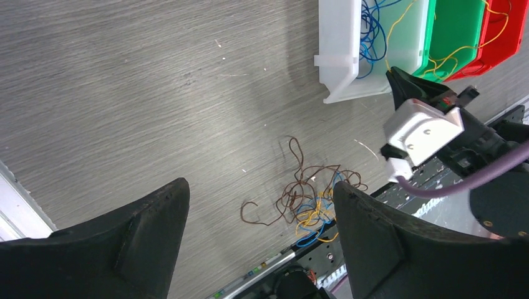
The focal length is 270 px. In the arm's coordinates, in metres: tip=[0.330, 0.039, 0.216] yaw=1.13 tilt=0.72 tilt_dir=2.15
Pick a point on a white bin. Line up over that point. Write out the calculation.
White bin: at (339, 62)
Where the gripper would land: (192, 125)
Offset right in the picture: about 0.166 m
Offset up in the picture: about 0.073 m
Picture right, in the arm's axes = (cos(yaw), sin(yaw)) = (cos(1.13), sin(1.13)) = (0.427, 0.904)
Picture up, in the arm's axes = (-sin(yaw), cos(yaw)) = (-0.904, 0.427)
Move = offset right * picture right + offset up * picture up = 0.166 * (0.427, 0.904) + 0.073 * (-0.904, 0.427) = (0.005, 0.181) m
Goal = tip + move = (0.330, 0.039) + (0.005, 0.181) = (0.335, 0.220) m
Distance to move = sqrt(0.005^2 + 0.181^2) = 0.181 m
Already lined up (within 0.02 m)? 0.181 >= 0.02, so no
